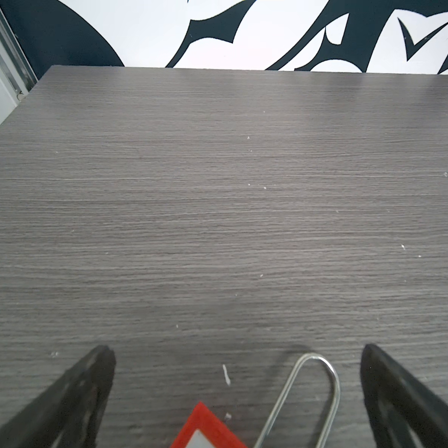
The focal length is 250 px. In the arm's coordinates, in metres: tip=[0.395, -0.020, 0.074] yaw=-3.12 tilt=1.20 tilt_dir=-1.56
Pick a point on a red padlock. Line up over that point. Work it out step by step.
Red padlock: at (205, 431)
Going straight down, the gripper lands at: (228, 394)
Offset right in the picture ≈ -0.010 m
Offset up in the picture ≈ -0.016 m
Picture right, in the arm's axes = (cos(yaw), sin(yaw)) = (cos(-3.12), sin(-3.12)) = (-1.000, -0.022)
Picture up, in the arm's axes = (-sin(yaw), cos(yaw)) = (0.022, -1.000)
Move = offset right × picture right + offset up × picture up = -0.010 × (-1.000, -0.022) + (-0.016) × (0.022, -1.000) = (0.010, 0.016) m
New position = tip + move = (0.395, -0.020) + (0.010, 0.016) = (0.405, -0.004) m
Distance to move = √(0.010² + 0.016²) = 0.019 m
Lined up already (within 0.02 m)? 0.019 < 0.02, so yes
